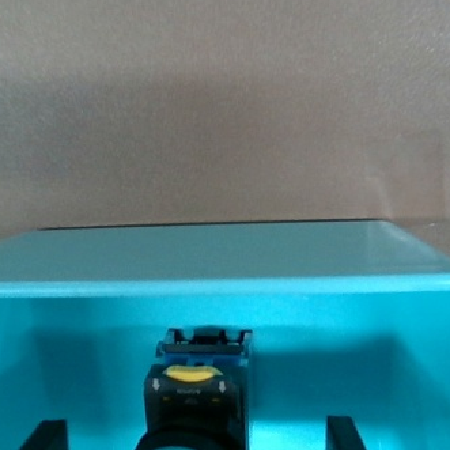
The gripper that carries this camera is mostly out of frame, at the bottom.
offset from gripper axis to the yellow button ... 0.2 cm to the left and 2.8 cm up
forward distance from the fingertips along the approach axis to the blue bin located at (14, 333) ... 1.6 cm
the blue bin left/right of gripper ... left
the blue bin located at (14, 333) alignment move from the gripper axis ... 6.3 cm to the left and 2.9 cm up
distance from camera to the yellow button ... 14.2 cm
